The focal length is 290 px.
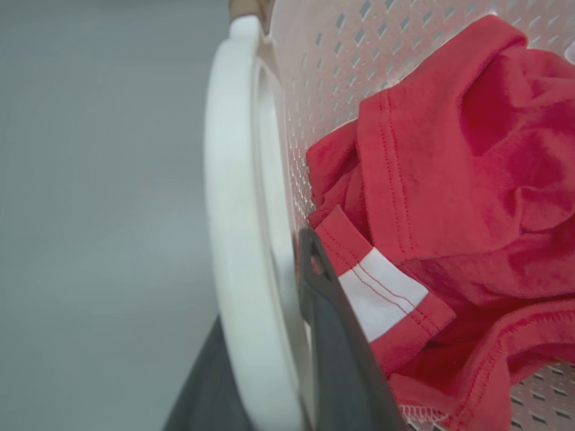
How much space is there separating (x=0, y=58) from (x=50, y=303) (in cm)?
31.1

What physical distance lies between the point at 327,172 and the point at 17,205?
386mm

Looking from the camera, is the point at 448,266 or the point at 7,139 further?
the point at 7,139

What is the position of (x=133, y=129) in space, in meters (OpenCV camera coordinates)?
(-0.186, -0.104, 0.357)

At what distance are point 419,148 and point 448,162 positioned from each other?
0.043 feet

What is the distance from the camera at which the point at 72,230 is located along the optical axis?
340mm

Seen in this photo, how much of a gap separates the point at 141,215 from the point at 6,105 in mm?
219

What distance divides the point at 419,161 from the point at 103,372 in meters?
0.38

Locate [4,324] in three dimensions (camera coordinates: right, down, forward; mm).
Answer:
(-334, 129, 324)

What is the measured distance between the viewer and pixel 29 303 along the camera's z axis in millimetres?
328

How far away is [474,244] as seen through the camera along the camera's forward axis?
0.406 feet

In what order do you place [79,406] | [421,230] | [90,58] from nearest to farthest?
[421,230]
[79,406]
[90,58]

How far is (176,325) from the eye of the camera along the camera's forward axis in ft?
1.02

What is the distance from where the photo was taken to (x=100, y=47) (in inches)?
14.29

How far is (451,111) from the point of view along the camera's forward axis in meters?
0.13

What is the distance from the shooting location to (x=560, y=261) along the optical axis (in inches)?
5.14

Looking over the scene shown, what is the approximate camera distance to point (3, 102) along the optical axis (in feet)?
1.14

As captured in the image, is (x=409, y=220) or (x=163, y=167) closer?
(x=409, y=220)

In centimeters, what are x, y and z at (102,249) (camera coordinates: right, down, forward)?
(-21.8, 4.0, 33.9)

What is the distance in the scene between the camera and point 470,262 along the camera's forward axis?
0.439ft

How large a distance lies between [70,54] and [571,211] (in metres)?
0.50

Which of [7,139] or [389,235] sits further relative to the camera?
[7,139]

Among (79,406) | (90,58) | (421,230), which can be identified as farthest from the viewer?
(90,58)
